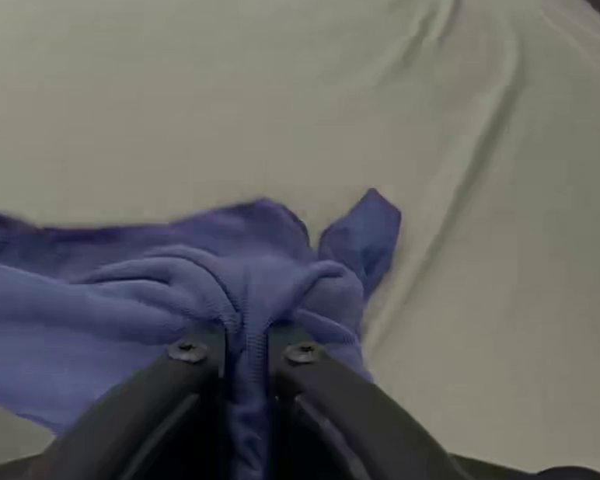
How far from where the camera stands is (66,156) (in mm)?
444

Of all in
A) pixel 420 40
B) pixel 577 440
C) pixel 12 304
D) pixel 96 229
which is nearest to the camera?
pixel 12 304

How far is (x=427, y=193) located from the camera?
0.43 m

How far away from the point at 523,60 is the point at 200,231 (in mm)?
540

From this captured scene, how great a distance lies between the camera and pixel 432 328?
1.164ft

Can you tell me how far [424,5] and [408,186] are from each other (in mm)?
434

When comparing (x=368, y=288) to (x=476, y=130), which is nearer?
(x=368, y=288)

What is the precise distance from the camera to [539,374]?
0.33 m

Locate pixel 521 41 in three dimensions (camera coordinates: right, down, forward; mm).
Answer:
(375, -300, 618)

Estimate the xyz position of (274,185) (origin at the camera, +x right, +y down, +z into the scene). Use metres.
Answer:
(-0.025, -0.054, 0.435)

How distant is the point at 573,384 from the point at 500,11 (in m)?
0.65

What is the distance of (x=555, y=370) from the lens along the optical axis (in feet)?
1.09

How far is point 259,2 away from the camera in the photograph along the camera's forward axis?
0.66 m

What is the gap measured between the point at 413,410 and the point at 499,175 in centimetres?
26.7

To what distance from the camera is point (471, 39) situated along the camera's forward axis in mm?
611

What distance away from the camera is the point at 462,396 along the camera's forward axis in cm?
32.2

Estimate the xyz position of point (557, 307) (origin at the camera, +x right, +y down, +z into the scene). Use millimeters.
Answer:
(233, 72, 364)

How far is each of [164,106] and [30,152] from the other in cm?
17.4

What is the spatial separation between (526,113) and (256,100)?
13.75 inches

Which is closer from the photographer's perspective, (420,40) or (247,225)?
(247,225)

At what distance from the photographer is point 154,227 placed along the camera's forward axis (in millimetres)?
393

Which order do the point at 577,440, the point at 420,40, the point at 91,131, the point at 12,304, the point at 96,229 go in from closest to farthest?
the point at 12,304 → the point at 577,440 → the point at 96,229 → the point at 91,131 → the point at 420,40

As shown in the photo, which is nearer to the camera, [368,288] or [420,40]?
[368,288]
